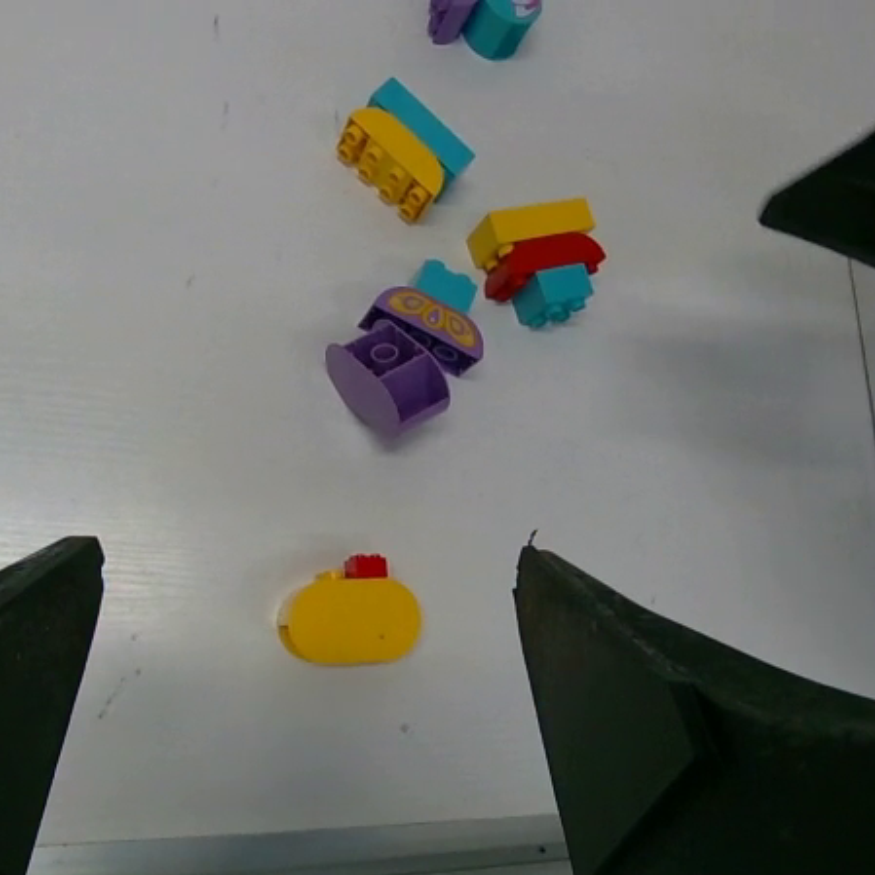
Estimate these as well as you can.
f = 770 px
[request] Based on this wrist cam shot, is the yellow brick at (511, 225) left of where the TCP is now? Yes or no?
[reply] No
[request] How far does the arm still need to advance before the fingertips are even with the yellow brick at (511, 225)?
[reply] 0.29 m
